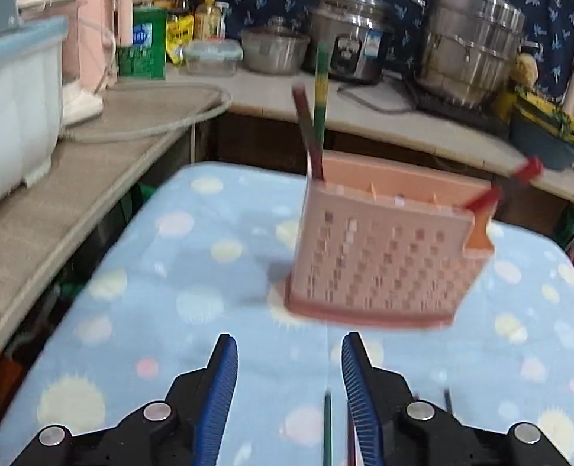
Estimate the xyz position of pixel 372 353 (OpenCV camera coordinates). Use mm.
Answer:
(80, 112, 320)

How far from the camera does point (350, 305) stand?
33.7 centimetres

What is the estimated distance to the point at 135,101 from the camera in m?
0.59

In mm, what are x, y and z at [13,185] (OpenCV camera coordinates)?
(-304, -56, 321)

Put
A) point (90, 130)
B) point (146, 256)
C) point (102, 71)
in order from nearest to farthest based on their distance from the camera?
point (146, 256), point (90, 130), point (102, 71)

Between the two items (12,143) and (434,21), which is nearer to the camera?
(12,143)

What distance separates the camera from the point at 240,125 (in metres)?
0.85

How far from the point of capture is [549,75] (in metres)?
0.92

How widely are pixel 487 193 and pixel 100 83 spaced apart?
0.62 meters

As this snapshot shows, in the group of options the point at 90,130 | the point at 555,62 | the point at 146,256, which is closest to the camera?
the point at 146,256

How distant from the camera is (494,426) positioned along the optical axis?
0.867 feet

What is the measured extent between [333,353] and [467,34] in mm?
829

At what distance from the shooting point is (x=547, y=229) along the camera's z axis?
2.884 feet

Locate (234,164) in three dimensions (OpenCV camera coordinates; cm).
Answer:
(-13.4, -17.5, 90.7)

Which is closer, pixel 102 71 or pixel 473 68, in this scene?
pixel 102 71

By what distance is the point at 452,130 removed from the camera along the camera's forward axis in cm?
81.3

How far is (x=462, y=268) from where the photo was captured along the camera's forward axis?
1.007ft

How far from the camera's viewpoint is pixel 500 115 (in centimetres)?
90.4

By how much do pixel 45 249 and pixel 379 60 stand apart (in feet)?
3.13

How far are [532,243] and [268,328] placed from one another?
1.581 ft

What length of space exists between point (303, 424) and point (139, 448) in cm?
23.3

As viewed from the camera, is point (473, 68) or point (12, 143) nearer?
point (12, 143)

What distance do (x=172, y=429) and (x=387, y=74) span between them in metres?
1.31
